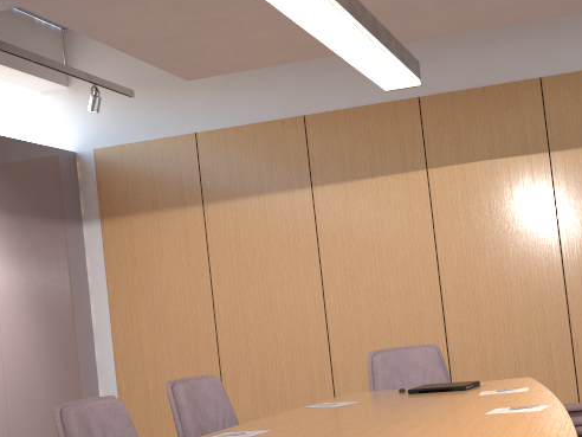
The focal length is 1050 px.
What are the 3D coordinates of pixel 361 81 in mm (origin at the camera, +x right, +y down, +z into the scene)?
(645, -1249, 9593)

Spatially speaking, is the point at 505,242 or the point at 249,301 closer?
the point at 505,242

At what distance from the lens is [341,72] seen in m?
9.66

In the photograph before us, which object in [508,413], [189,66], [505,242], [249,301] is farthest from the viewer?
[249,301]

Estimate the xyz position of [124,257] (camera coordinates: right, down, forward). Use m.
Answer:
(-1.60, 0.38, 10.24)

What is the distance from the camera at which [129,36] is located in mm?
6776

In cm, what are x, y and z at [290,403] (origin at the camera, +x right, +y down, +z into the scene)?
(0, 170, 963)

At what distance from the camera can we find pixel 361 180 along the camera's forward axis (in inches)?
375

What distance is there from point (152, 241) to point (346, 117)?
7.29 feet

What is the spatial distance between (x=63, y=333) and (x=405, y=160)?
3518 millimetres

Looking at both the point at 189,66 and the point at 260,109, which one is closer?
the point at 189,66

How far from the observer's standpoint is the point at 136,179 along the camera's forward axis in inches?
403

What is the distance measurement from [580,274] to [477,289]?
90 cm

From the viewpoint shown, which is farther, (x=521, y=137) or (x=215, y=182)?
(x=215, y=182)

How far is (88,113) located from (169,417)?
10.1 ft

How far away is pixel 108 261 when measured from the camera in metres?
10.3

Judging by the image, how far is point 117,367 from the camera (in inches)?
402

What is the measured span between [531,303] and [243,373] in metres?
2.75

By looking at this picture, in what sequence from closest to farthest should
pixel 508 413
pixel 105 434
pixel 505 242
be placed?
pixel 508 413, pixel 105 434, pixel 505 242

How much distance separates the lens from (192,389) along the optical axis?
18.3 ft

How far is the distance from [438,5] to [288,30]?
3.29 feet

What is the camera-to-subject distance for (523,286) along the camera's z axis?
9030 mm

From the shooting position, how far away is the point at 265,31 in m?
6.97
